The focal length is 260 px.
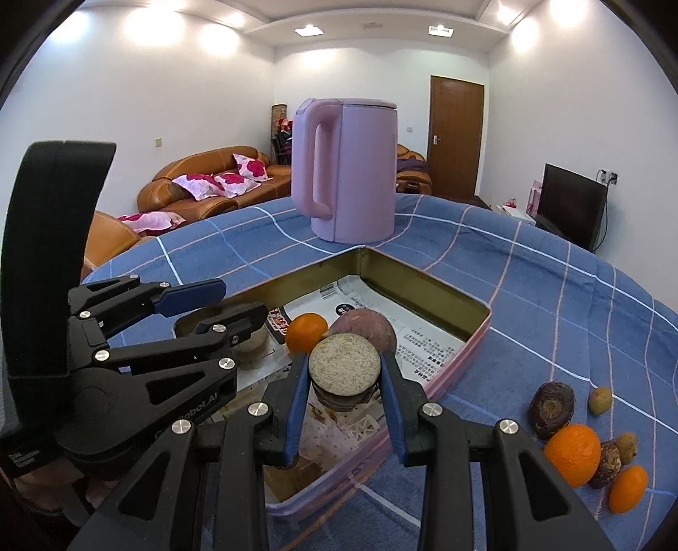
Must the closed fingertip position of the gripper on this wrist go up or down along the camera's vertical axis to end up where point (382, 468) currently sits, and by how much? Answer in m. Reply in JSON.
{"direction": "down", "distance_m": 0.067}

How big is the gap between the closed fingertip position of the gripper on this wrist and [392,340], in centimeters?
4.5

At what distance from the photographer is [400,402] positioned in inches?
3.22

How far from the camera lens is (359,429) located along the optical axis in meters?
0.148

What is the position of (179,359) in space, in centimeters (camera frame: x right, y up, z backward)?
(-7.0, -2.9, -9.4)

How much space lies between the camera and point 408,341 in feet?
0.699

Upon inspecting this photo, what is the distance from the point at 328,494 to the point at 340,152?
0.350m

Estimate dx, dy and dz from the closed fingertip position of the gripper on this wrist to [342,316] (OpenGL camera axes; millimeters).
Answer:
(-1, 20, -42)

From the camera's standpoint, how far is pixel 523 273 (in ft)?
0.949

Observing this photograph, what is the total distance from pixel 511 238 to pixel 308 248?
0.297 m

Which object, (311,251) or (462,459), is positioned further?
(311,251)

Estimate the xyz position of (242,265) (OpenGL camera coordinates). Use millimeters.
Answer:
(-130, 35, -321)

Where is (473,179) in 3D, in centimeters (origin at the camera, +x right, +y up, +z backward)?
(215.5, 183.5, -356.8)

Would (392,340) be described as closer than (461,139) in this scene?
Yes

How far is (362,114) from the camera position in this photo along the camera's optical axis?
0.915 ft

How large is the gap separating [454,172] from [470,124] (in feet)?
2.892

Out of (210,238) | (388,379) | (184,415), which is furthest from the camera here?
(210,238)

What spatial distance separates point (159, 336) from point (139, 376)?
0.166 metres

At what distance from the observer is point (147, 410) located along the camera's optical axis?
2.43 inches

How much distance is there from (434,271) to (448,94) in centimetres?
428.5

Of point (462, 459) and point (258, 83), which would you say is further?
point (258, 83)

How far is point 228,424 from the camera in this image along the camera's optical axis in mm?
67

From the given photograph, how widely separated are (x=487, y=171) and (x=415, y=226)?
3.887m

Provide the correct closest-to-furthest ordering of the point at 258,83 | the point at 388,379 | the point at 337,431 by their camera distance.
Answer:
the point at 388,379 → the point at 337,431 → the point at 258,83

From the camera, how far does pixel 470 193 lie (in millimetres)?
3697

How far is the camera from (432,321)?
23.2 centimetres

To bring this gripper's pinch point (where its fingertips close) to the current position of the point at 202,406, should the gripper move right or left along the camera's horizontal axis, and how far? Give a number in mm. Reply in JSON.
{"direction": "left", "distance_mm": 53}
